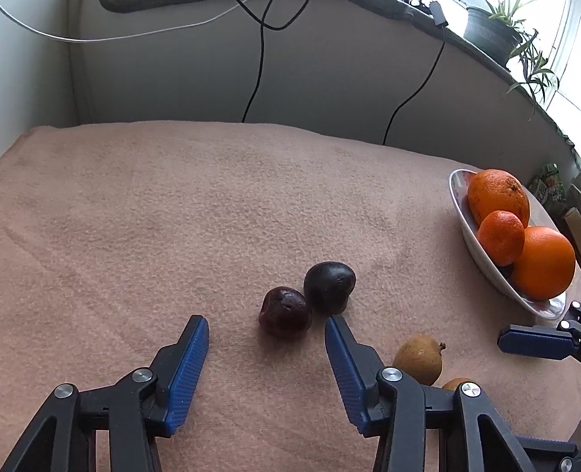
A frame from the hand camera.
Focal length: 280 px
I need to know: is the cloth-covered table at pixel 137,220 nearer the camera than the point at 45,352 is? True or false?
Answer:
false
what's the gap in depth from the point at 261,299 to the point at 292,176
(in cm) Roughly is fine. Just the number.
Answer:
7
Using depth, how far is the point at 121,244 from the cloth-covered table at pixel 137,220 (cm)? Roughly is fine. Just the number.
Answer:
2
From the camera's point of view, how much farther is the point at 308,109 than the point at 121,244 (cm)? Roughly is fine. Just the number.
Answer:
25
